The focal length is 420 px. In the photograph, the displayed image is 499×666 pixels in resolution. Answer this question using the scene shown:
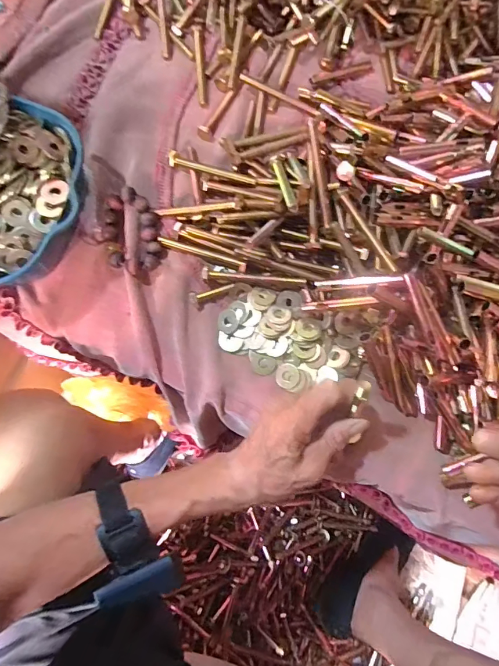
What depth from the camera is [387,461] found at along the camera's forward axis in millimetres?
406

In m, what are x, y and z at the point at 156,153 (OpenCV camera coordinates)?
(-0.104, -0.201, 0.487)

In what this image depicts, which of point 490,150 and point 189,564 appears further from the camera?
point 189,564

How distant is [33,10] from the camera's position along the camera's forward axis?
1.796ft

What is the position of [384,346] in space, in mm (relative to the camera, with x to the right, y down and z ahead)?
(125, 12, 384)

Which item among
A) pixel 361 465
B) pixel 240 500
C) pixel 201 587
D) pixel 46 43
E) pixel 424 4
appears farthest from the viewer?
pixel 201 587

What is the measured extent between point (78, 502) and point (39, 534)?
0.112 ft

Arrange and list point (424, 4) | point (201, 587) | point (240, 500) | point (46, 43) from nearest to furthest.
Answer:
point (240, 500) < point (424, 4) < point (46, 43) < point (201, 587)

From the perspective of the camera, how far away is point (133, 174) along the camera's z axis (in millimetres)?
471

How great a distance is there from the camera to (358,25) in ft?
1.75

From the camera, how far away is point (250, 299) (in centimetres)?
43.4

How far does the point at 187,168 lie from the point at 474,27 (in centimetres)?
38.0

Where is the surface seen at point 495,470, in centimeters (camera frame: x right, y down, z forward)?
(18.3, 10.2, 30.4)

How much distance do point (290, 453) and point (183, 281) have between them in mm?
206

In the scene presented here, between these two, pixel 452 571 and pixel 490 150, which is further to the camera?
pixel 452 571

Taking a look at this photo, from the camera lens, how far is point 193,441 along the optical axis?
510mm

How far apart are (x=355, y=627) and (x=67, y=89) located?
2.724ft

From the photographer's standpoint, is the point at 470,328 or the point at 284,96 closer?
the point at 470,328

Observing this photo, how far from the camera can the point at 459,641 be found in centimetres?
75.0

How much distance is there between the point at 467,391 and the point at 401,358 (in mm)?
69

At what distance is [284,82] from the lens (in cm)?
51.7

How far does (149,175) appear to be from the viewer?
0.48 m

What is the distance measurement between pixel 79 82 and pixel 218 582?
76.2 cm
